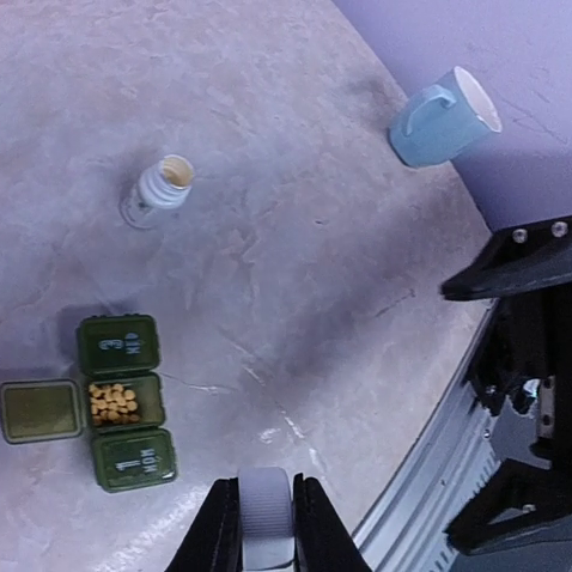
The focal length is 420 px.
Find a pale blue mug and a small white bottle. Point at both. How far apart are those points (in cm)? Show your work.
Pale blue mug: pixel (452, 114), depth ~ 36.1 cm
Small white bottle: pixel (159, 192), depth ~ 22.3 cm
Difference across the image ~ 26.9 cm
Depth difference = 36.1 - 22.3 = 13.8 cm
Distance = sqrt(difference across the image**2 + depth difference**2) = sqrt(26.9**2 + 13.8**2) = 30.2 cm
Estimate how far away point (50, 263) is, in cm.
21.7
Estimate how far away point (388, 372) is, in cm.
33.4
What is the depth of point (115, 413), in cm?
20.6
